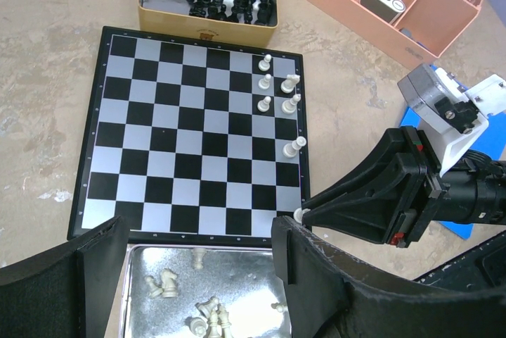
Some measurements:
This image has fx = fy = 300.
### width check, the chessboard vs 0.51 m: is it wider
No.

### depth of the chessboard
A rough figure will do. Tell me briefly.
Its depth is about 0.37 m.

